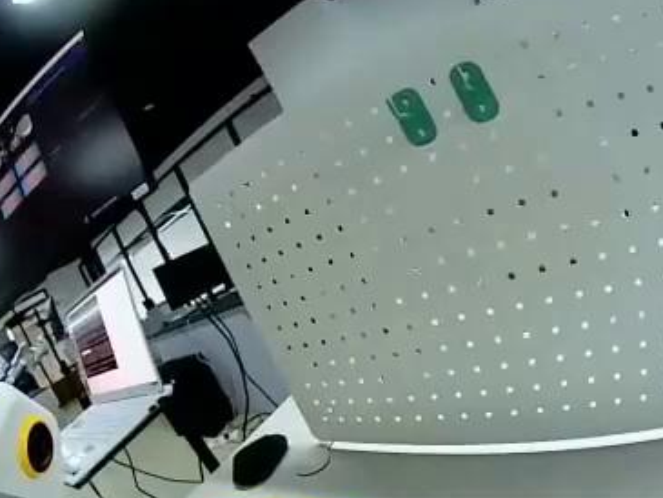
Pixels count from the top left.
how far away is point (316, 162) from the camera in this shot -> 33.1 cm
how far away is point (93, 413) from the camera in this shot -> 66.5 cm
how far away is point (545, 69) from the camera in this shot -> 21.4 cm
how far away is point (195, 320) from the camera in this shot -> 246.8 cm
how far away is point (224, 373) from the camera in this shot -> 240.3 cm
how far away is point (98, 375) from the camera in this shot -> 70.3 cm
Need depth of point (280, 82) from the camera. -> 291.3 cm
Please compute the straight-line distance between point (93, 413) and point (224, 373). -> 181.4 cm
